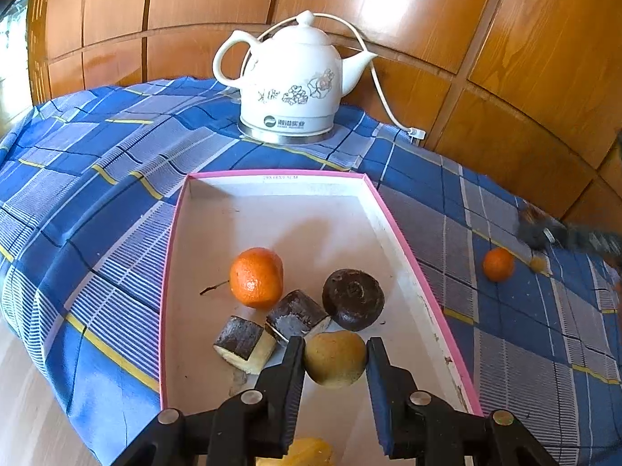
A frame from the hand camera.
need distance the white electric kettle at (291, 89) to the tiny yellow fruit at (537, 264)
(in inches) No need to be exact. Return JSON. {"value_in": 16}
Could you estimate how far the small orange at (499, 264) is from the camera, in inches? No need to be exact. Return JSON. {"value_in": 11}
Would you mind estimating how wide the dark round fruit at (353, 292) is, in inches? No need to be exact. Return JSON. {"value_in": 2}
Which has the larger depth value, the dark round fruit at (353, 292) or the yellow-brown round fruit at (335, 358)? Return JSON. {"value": "dark round fruit"}
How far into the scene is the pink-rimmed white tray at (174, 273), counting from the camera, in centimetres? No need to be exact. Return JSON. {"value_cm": 18}
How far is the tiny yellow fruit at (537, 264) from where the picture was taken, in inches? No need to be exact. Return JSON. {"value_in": 13}
